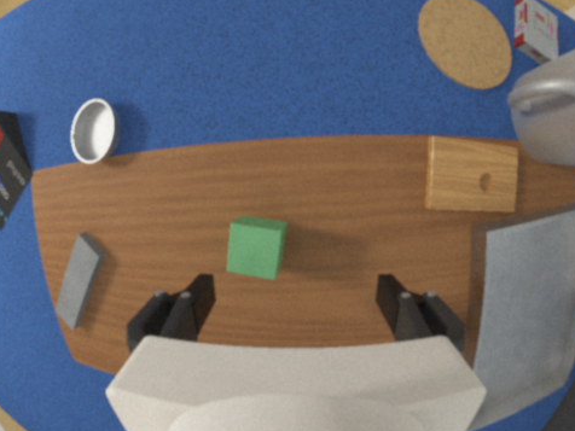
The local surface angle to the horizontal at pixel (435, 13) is 0°.
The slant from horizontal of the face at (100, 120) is 0°.
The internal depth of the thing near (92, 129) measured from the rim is 0.013 m.
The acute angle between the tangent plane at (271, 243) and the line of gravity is 90°.
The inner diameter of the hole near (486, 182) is 0.016 m.
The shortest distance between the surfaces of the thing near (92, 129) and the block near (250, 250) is 0.133 m.
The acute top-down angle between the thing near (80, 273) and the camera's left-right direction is 53°.
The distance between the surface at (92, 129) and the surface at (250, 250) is 0.197 m.
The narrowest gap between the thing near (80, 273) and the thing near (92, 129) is 0.072 m.
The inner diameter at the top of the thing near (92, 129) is 0.055 m.
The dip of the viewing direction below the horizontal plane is 80°.
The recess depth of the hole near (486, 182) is 0.006 m.
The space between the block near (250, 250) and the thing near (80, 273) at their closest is 0.141 m.
